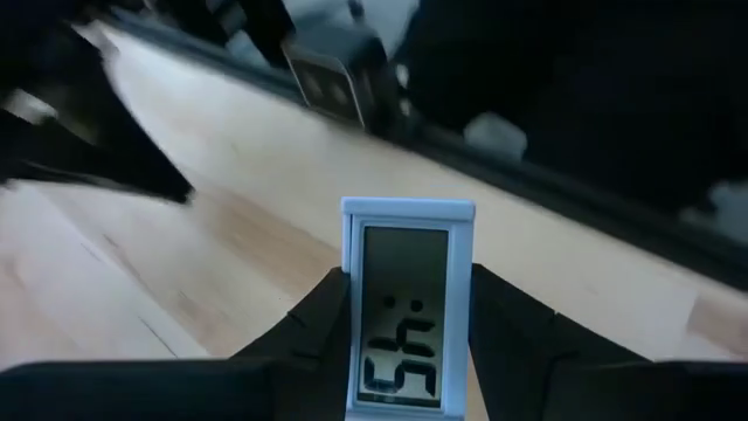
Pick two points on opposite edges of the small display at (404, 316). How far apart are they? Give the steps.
Actual size ≈ 2.0 cm
Edges: (362, 315), (443, 318)
Size in the image = sqrt((443 - 362)^2 + (318 - 315)^2) = 81 px
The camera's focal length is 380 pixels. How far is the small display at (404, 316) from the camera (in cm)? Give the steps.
Distance = focal length * actual size / size in the image = 380 * 2.0 / 81 = 9.4 cm
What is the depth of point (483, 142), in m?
0.195
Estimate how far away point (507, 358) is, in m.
0.074
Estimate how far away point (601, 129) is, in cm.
18.4
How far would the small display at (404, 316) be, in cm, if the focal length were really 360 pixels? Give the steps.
Distance = focal length * actual size / size in the image = 360 * 2.0 / 81 = 8.9 cm
